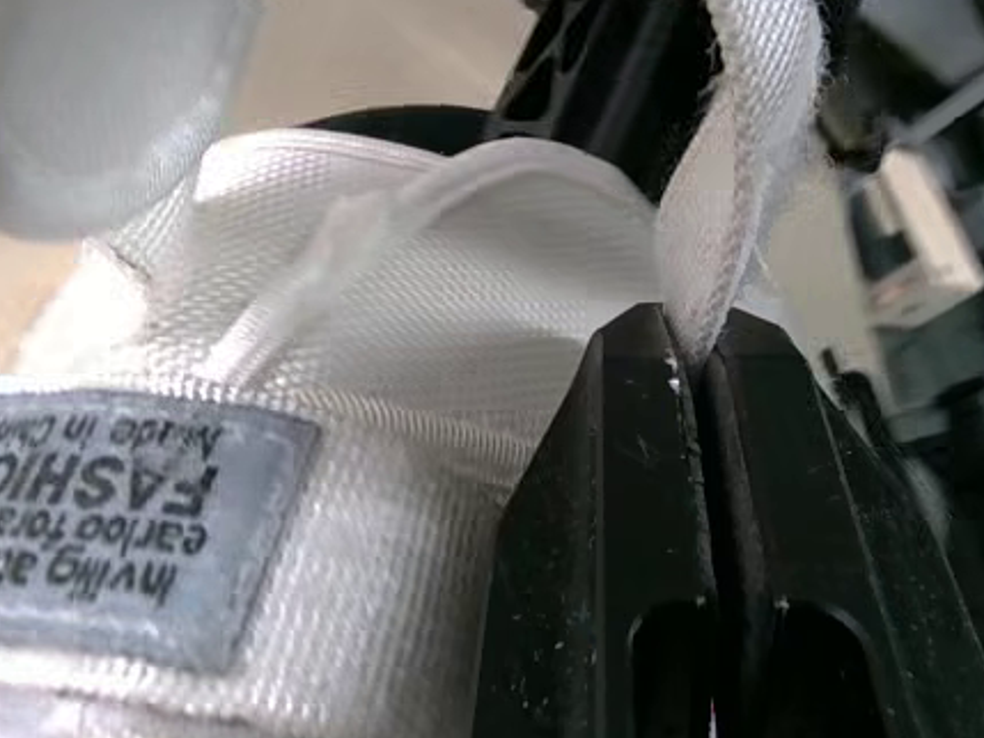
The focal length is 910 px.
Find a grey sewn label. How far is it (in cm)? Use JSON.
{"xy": [72, 516], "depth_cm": 6.2}
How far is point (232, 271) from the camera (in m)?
0.09
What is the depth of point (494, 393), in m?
0.10
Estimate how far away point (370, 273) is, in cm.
9.6
